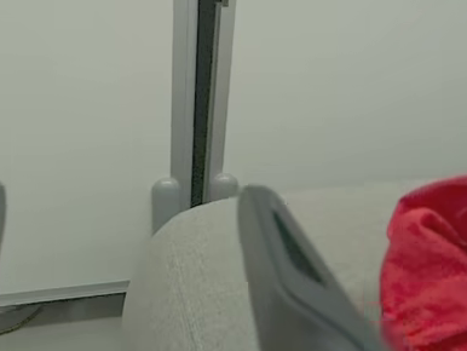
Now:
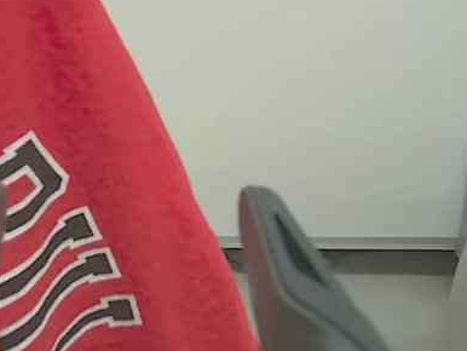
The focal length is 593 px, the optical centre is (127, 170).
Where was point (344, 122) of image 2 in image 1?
[39, 180]
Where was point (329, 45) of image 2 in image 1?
[17, 108]
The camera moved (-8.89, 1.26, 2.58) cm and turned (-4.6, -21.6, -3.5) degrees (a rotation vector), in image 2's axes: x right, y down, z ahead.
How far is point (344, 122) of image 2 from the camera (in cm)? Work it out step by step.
In image 1: (39, 180)
Lens distortion: small
With the camera's turn undone = (39, 180) rotated by (4.6, 21.6, 3.5) degrees = (267, 133)
Disparity in x = 267 - 344 = -77 px
Pixels from centre = 267 - 127 = 140 px
Depth = (focal length · move right - pixels from centre · move ahead) / disparity = (593 · (-8.89) - 140 · 2.58) / (-77) = (-5271.77 - 361.2) / (-77) = -5632.97 / (-77) = 73.2 cm
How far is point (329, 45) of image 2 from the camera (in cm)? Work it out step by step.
In image 1: (17, 108)
Lens distortion: small
With the camera's turn undone = (17, 108) rotated by (4.6, 21.6, 3.5) degrees = (249, 59)
Disparity in x = 249 - 329 = -80 px
Pixels from centre = 249 - 127 = 122 px
Depth = (focal length · move right - pixels from centre · move ahead) / disparity = (593 · (-8.89) - 122 · 2.58) / (-80) = (-5271.77 - 314.76) / (-80) = -5586.53 / (-80) = 69.8 cm
